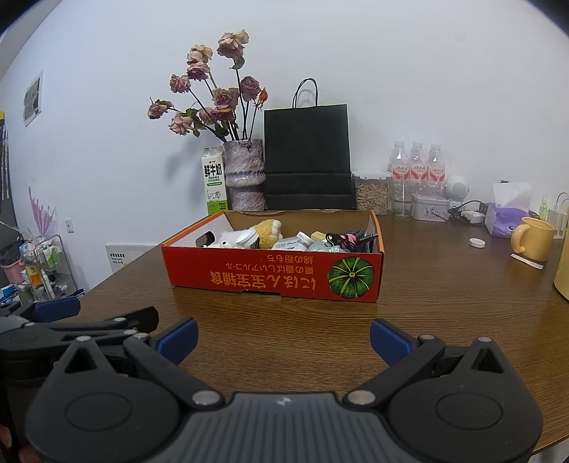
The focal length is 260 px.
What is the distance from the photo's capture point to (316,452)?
0.04 m

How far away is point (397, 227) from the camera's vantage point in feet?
2.06

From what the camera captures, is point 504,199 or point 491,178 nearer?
point 504,199

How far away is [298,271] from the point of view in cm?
33.9

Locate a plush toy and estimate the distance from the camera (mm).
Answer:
[269, 230], 477 mm

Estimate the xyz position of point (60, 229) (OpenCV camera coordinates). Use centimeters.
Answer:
(-152.8, -19.3, 131.2)

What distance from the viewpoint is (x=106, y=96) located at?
0.89 metres

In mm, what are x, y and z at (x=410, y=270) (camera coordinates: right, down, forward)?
(210, 22, 411)

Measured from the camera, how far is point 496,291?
317mm

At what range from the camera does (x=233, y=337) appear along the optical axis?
29.2 centimetres

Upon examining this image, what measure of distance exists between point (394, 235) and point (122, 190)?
1171mm

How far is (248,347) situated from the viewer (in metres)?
0.28

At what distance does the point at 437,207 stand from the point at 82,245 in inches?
71.39

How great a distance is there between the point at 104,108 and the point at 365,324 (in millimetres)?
1408

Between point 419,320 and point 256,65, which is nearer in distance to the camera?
point 419,320

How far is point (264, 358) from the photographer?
0.26 meters

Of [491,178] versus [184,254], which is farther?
[491,178]

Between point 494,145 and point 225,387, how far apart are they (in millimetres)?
1006
